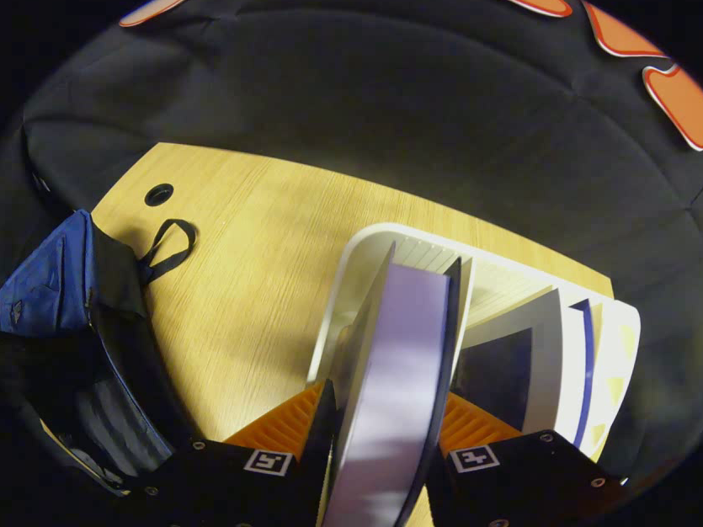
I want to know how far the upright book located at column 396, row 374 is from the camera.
The upright book located at column 396, row 374 appears at a camera distance of 9.5cm.

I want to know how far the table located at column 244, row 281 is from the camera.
The table located at column 244, row 281 appears at a camera distance of 31.7cm.

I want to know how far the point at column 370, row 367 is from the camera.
The point at column 370, row 367 appears at a camera distance of 9.6cm.

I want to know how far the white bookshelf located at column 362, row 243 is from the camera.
The white bookshelf located at column 362, row 243 appears at a camera distance of 16.7cm.

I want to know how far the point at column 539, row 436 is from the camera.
The point at column 539, row 436 appears at a camera distance of 5.9cm.

